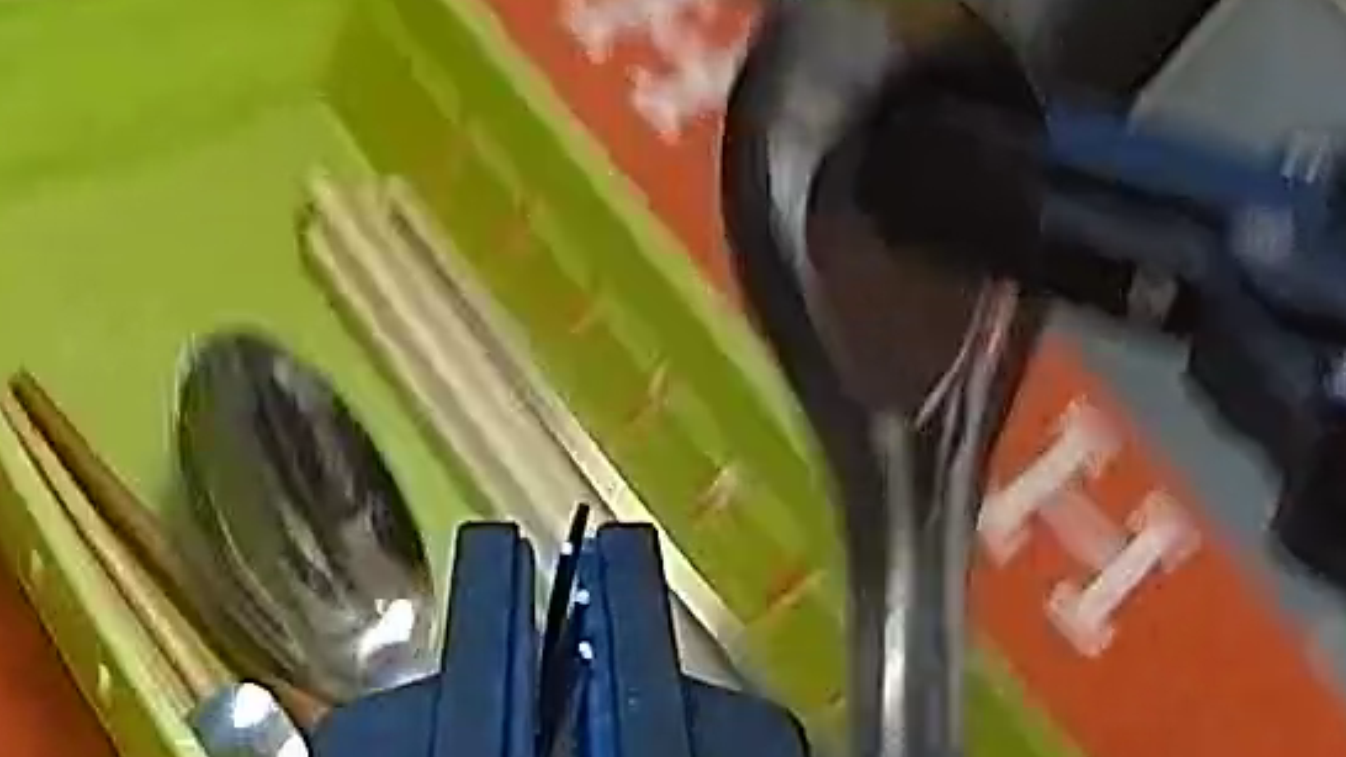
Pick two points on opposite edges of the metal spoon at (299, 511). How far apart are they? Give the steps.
Actual size ≈ 3.5 cm
Opposite edges: (192, 568), (389, 465)
Apparent size = √((389 − 192)² + (568 − 465)²) = 222 px
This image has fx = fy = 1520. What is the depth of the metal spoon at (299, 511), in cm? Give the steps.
Depth = focal length × actual size ÷ apparent size = 1520 × 3.5 ÷ 222 = 24.0 cm
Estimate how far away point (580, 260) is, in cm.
27.1
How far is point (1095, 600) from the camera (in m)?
0.30
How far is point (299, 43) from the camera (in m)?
0.30
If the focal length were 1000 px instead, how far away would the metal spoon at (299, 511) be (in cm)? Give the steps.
Depth = focal length × actual size ÷ apparent size = 1000 × 3.5 ÷ 222 = 15.8 cm
